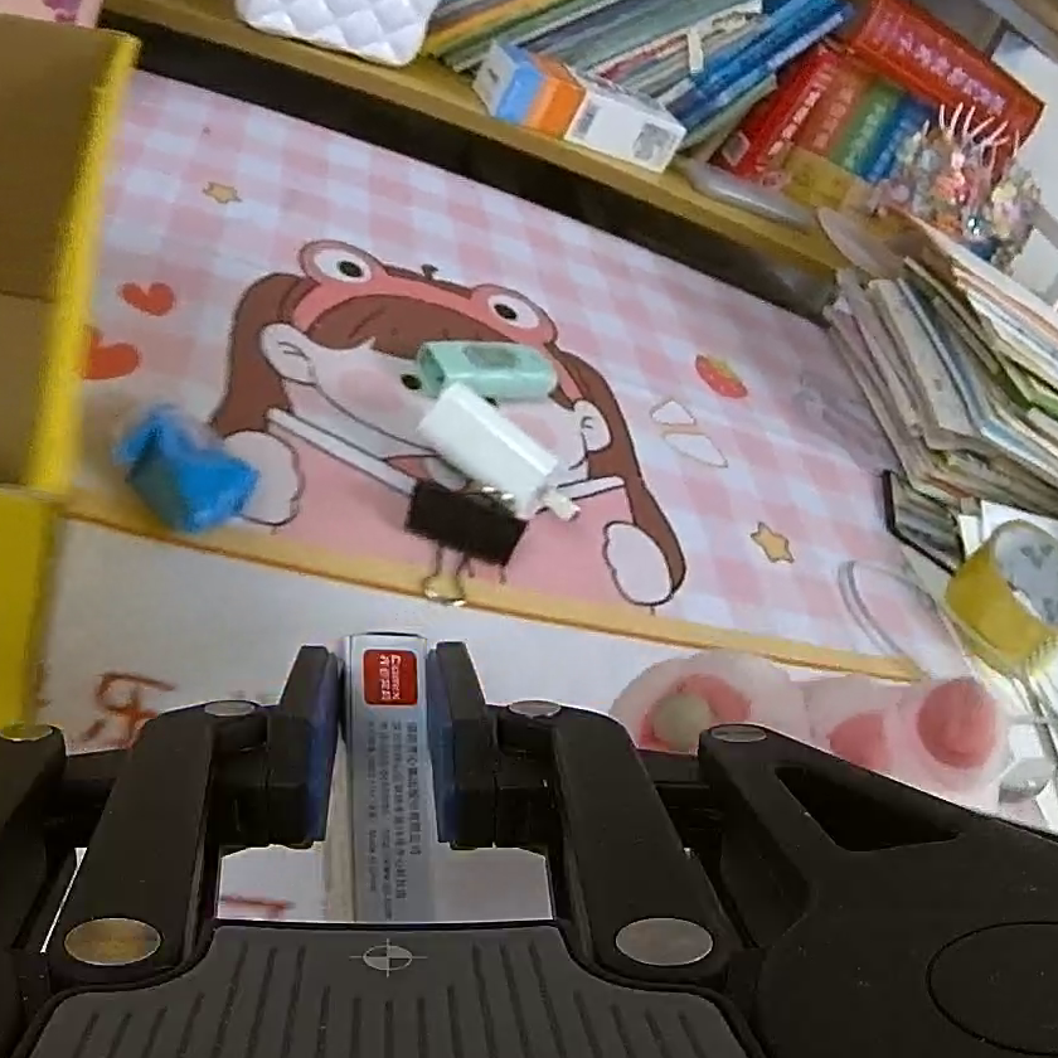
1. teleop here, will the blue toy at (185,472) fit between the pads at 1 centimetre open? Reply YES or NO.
NO
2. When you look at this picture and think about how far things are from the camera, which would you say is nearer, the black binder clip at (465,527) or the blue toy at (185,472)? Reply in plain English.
The blue toy is closer to the camera.
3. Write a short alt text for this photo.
A black gripper holds a slim printed box above a desk with a pink cartoon mat, small items and stacks of books.
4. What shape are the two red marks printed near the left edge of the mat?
They are heart-shaped.
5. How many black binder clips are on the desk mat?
Just one.
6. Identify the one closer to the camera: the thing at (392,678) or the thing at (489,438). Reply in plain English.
Pretty sure it's the thing at (392,678).
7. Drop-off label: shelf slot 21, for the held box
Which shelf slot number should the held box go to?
It should go to shelf slot 21.
